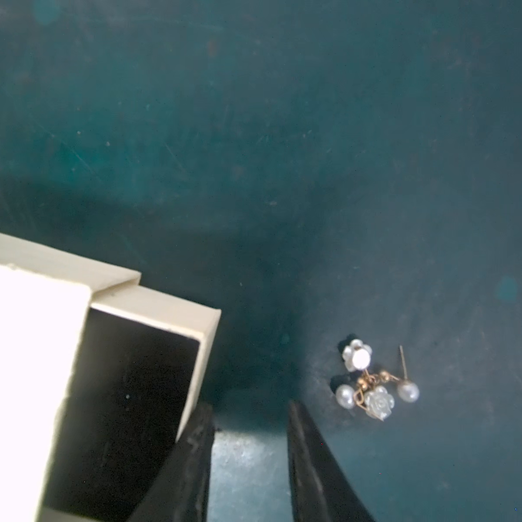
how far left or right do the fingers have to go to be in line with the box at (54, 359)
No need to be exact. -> left by 5 centimeters
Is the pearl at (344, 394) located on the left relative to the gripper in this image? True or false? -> false
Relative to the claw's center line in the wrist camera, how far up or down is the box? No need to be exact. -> up by 3 centimeters
